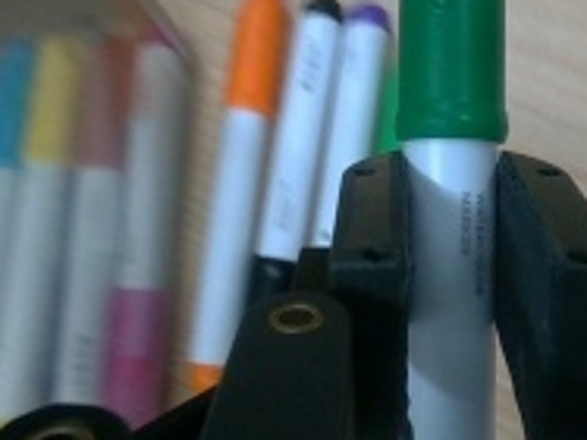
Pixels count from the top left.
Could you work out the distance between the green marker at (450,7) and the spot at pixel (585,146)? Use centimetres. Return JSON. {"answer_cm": 13.2}
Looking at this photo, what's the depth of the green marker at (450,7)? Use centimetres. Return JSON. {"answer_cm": 9.2}
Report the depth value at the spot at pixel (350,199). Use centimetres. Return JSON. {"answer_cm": 9.3}
